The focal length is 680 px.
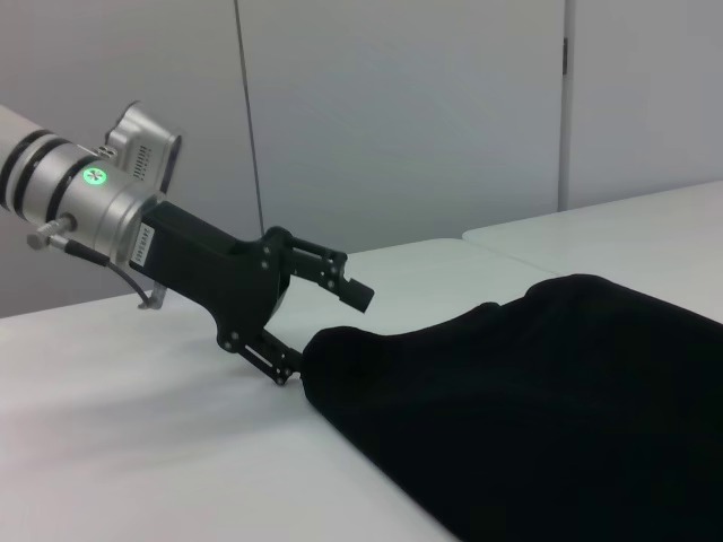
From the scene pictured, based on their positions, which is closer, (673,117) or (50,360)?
(50,360)

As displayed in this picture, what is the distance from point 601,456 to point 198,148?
0.585 m

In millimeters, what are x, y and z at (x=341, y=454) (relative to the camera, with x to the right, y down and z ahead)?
(-14, 100, 377)

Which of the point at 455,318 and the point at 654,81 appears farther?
the point at 654,81

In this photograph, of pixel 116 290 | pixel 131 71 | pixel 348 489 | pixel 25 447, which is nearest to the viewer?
pixel 348 489

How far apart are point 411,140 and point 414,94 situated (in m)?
0.055

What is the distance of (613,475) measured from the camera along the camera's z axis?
1.122 ft

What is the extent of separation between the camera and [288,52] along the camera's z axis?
2.490ft

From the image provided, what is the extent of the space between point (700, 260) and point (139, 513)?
0.550m

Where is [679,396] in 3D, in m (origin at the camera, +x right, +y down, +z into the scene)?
(0.182, 0.073, 0.405)

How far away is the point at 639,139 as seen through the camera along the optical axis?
911 millimetres

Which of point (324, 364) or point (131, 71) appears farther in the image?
point (131, 71)

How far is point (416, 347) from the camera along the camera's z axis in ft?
1.573

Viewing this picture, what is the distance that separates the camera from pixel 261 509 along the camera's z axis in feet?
1.099

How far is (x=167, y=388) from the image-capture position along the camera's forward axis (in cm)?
47.0

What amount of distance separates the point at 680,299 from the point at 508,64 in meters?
0.381

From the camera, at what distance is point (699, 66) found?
909 millimetres

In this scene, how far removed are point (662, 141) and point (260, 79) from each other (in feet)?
1.772

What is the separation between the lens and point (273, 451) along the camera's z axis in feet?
1.260

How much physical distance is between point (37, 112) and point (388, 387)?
525 millimetres

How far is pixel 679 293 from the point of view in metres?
0.577

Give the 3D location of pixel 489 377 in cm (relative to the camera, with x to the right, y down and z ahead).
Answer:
(7.8, 6.7, 43.8)

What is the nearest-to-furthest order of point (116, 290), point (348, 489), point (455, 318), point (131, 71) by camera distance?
1. point (348, 489)
2. point (455, 318)
3. point (131, 71)
4. point (116, 290)
